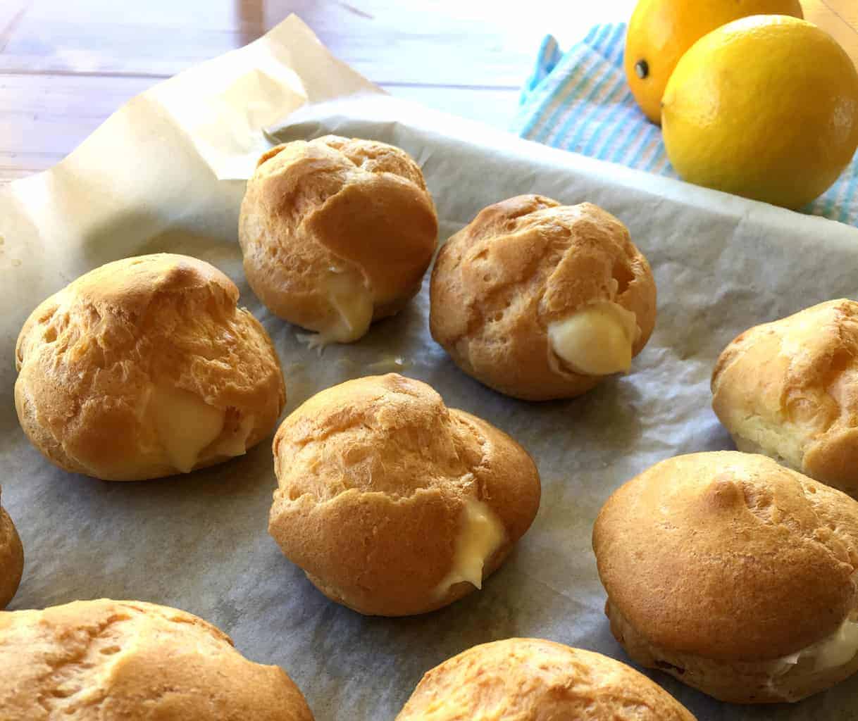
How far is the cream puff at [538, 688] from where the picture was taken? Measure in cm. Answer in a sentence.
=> Looking through the camera, the cream puff at [538, 688] is about 27.9 centimeters away.
